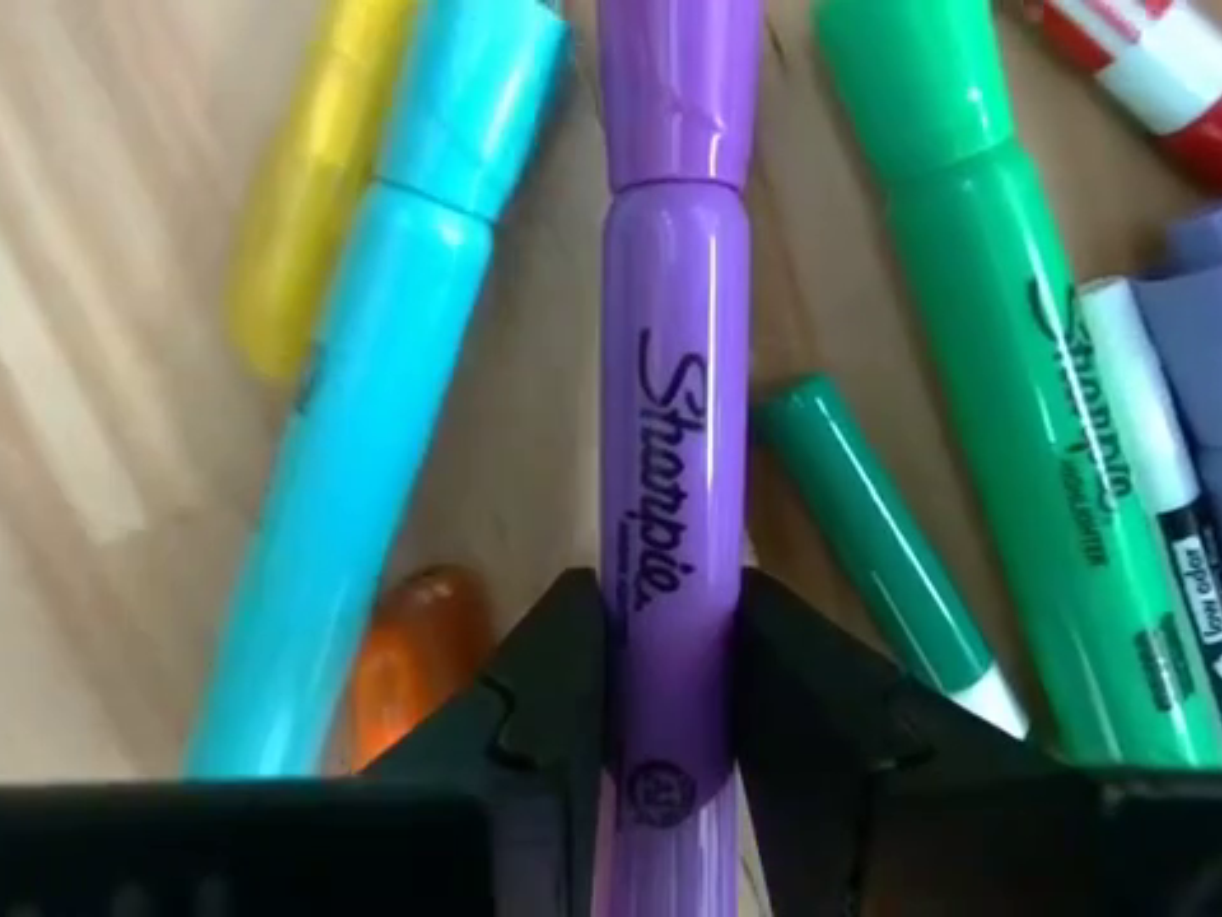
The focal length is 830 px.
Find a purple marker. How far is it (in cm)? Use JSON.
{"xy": [673, 47], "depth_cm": 8.2}
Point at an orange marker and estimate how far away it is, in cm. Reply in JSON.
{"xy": [426, 648], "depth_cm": 11.0}
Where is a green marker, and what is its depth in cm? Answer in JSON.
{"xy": [912, 52], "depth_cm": 8.8}
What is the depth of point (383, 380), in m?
0.09
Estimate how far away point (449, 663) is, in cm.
11.1
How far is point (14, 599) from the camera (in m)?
0.11
